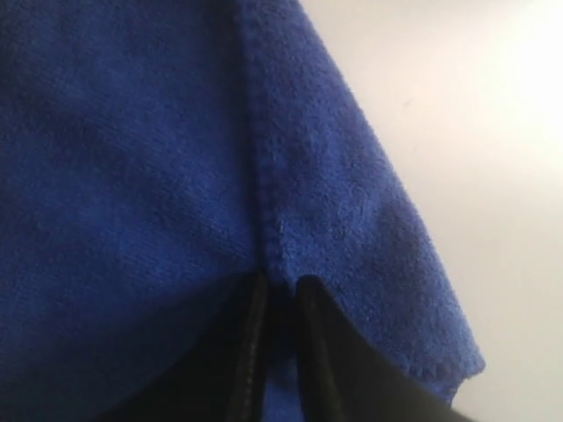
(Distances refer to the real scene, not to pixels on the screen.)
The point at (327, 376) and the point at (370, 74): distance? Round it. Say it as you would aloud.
Ten centimetres.
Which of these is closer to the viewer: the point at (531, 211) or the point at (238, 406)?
The point at (238, 406).
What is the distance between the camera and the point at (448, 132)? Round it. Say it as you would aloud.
Fifteen centimetres.
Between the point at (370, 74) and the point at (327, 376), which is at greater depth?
The point at (370, 74).
